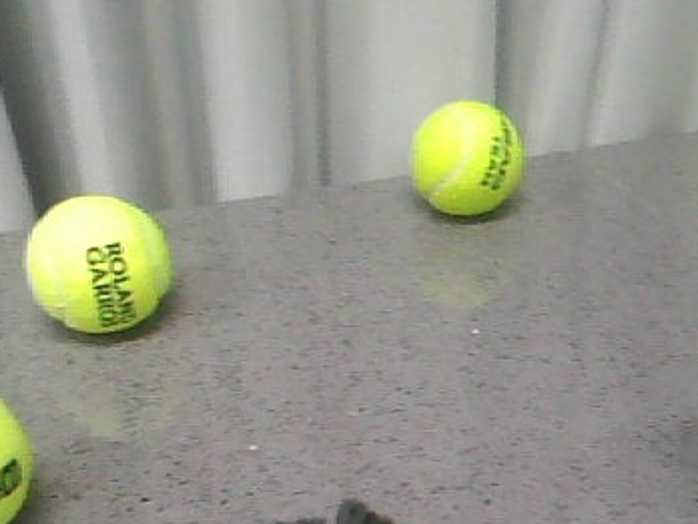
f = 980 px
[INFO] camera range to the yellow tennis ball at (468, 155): 22 in
